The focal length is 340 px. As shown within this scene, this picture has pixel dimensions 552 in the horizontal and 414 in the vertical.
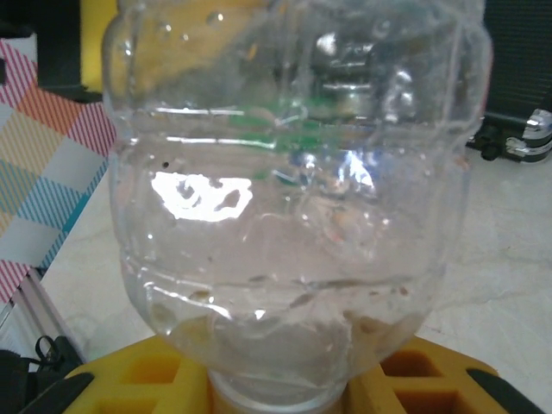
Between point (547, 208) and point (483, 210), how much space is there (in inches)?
1.72

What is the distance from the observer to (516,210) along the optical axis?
0.917 feet

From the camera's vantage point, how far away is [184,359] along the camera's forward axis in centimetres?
6.9

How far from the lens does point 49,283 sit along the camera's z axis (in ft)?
2.029

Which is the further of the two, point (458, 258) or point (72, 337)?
point (72, 337)

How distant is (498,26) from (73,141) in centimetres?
68.6

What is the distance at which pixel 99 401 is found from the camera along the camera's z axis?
0.183 feet

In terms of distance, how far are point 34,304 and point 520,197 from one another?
0.750m

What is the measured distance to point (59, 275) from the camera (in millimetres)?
610

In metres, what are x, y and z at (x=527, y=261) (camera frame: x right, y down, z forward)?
(0.200, 0.042, 0.263)

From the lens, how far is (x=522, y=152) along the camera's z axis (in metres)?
0.264

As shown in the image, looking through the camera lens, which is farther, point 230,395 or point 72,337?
point 72,337

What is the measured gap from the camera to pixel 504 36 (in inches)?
10.71

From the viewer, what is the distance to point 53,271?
0.626 m

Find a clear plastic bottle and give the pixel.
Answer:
(293, 198)

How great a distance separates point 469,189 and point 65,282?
24.89 inches

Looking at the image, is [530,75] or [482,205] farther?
[482,205]

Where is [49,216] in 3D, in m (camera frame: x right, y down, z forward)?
(-0.443, 0.016, 0.669)
